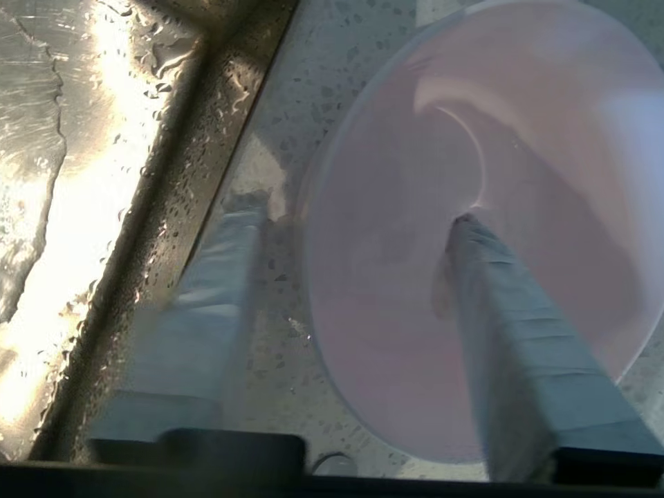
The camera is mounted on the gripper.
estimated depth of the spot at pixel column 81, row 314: 326 millimetres
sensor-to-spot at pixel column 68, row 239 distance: 316 millimetres
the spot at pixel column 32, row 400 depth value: 323 millimetres
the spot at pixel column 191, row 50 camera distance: 320 millimetres
